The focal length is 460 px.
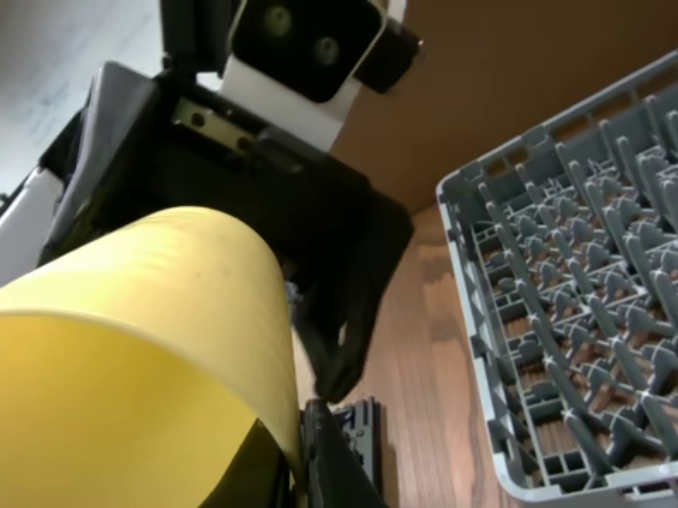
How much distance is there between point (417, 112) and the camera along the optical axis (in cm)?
79.6

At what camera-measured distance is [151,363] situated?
122 millimetres

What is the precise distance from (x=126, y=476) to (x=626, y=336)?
487mm

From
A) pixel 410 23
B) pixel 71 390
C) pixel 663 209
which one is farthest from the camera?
pixel 410 23

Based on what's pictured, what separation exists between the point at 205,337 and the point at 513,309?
55.6cm

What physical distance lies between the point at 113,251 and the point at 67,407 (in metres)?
0.053

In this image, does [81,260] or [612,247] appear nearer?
[81,260]

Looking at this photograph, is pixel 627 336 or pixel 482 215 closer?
pixel 627 336

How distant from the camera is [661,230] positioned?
528 mm

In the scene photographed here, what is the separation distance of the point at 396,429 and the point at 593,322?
248 millimetres

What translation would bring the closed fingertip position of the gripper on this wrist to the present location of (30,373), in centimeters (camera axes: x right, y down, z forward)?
(-5.9, -0.8, 0.1)

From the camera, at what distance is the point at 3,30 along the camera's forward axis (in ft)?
7.406

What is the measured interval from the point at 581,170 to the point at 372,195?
56.0cm

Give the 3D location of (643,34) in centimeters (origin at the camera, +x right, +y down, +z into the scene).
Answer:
(44.2, -32.1, 70.7)

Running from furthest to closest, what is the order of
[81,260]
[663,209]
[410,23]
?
[410,23] > [663,209] > [81,260]

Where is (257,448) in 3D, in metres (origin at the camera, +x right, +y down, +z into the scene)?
(-0.013, 0.030, 0.070)

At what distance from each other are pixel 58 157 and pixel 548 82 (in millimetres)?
735

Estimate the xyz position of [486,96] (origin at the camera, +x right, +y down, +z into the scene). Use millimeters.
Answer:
(239, -258, 771)

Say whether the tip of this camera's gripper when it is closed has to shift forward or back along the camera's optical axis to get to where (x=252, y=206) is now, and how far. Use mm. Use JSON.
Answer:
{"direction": "forward", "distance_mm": 91}

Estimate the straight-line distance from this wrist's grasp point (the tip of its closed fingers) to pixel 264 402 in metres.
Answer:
0.031

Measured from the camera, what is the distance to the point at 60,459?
0.096 meters

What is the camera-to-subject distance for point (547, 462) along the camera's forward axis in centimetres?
42.5

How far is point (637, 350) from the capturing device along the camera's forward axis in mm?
451

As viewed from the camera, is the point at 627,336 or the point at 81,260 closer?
the point at 81,260

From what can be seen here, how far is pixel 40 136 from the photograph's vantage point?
250.3 centimetres

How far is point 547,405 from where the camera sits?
46.1 cm

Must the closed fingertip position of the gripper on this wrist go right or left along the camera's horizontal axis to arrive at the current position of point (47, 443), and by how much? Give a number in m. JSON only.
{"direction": "left", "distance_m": 0.055}
